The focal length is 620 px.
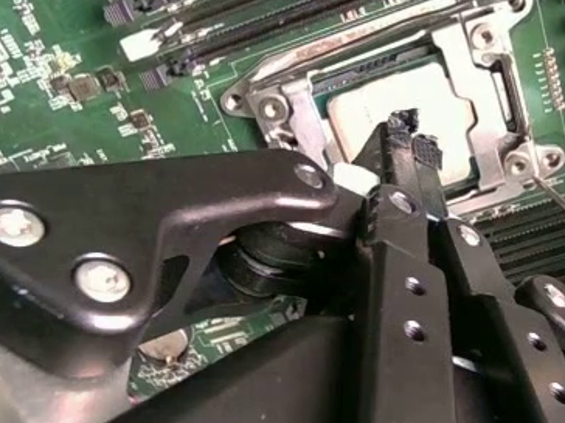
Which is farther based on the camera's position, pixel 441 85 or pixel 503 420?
pixel 441 85

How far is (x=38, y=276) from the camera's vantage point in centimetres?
7.1

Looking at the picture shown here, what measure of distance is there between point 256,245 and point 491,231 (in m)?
0.133

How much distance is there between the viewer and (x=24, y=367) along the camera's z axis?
2.88 inches

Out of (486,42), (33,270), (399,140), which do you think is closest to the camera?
(33,270)

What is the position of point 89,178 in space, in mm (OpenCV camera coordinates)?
(-27, -5, 88)

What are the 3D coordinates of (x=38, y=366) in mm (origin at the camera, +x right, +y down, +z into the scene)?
(-28, 18, 74)

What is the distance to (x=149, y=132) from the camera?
8.32 inches

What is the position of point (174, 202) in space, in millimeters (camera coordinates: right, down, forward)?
(-16, -1, 92)

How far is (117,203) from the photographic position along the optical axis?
8.7 cm

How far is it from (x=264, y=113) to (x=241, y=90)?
0.011 metres

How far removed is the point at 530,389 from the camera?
0.267 feet

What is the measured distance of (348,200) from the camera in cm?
12.5

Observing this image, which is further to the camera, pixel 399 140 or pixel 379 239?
pixel 399 140

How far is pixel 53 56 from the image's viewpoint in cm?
20.2

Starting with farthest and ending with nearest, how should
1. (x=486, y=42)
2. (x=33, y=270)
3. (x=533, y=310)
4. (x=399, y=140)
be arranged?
(x=486, y=42), (x=399, y=140), (x=533, y=310), (x=33, y=270)

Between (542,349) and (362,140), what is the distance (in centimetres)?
11.4

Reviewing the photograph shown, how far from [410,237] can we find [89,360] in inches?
2.42

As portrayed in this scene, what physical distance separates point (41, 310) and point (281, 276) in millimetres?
52

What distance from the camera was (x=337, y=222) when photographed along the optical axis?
0.382 ft

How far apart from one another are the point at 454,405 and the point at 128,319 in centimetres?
4.0

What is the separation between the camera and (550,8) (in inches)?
7.03

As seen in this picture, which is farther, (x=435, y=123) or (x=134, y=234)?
(x=435, y=123)
